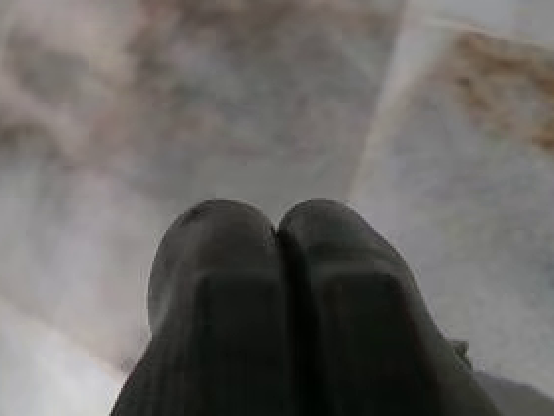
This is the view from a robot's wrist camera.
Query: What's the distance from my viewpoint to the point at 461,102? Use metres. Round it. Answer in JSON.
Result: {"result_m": 0.65}
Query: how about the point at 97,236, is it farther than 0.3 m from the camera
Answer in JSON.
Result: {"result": true}
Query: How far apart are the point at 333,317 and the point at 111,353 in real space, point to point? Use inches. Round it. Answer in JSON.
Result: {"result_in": 24}
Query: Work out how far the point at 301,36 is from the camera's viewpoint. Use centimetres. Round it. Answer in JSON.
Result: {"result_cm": 65}
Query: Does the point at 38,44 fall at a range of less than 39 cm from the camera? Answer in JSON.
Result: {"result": false}
